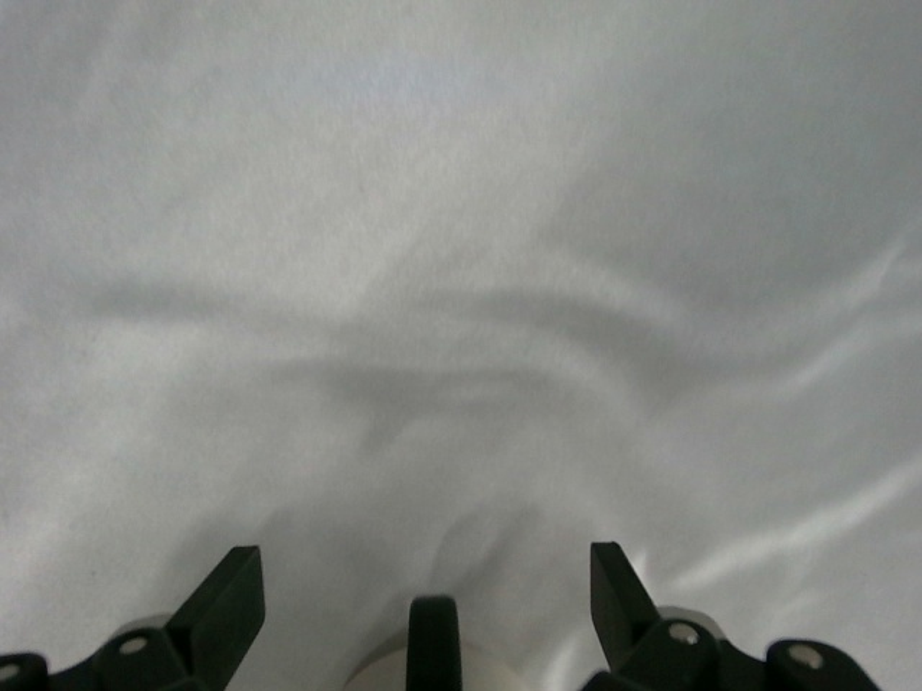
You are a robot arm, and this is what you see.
> How far must the arm move sideways so the gripper is aligned with the cloth @ 414,298?
0.3 inches to the left, approximately.
> I want to point straight at the cloth @ 414,298. In my camera view, up or down?
Should be up.
> how much further forward from the fingertips to the cloth @ 414,298
Still 1.7 inches.
